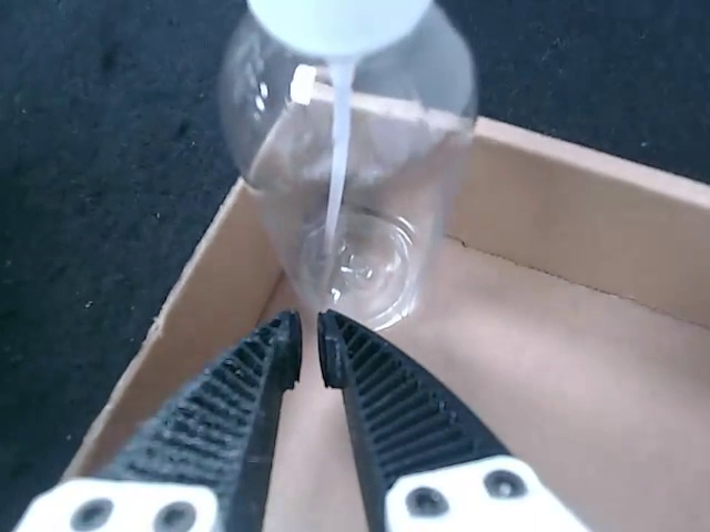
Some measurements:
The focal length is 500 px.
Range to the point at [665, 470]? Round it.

14 centimetres.

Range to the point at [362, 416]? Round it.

10 centimetres.

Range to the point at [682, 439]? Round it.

14 centimetres.

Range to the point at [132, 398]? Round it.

11 centimetres.

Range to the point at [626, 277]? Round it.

15 centimetres.

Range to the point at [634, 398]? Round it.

15 centimetres.

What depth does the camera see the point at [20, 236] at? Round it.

18 centimetres.

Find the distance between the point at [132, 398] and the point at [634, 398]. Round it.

14 centimetres.

